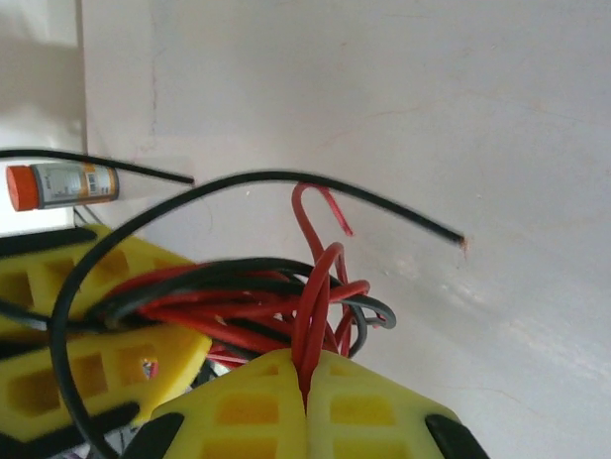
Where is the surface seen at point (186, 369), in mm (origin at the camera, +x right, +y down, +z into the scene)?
(-34, 40, 112)

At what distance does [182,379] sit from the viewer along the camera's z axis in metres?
0.111

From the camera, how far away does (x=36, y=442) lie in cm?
9.0

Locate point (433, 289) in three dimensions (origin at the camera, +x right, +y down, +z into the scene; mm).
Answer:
(67, 32, 205)

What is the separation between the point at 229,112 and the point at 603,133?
0.236 metres

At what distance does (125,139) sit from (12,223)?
29.0cm

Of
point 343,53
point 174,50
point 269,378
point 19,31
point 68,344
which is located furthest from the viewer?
point 19,31

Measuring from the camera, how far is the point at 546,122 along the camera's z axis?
0.156 m

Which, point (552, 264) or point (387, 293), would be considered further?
point (387, 293)

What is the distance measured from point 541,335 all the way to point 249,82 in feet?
0.770

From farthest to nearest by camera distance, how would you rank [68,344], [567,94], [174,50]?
[174,50]
[567,94]
[68,344]

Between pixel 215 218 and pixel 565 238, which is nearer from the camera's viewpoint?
pixel 565 238

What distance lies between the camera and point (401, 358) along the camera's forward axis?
22.7 centimetres

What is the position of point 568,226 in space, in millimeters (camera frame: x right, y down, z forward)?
(106, -1, 157)

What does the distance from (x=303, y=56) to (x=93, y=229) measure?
0.172 m

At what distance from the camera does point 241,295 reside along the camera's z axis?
0.106 meters

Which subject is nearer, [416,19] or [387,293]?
[416,19]

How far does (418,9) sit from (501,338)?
161mm

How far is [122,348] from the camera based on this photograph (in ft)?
0.346

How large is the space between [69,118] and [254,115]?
0.447 m

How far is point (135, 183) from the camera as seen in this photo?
0.450 m

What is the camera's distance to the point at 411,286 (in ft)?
0.702

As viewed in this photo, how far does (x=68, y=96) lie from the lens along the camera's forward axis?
0.566m
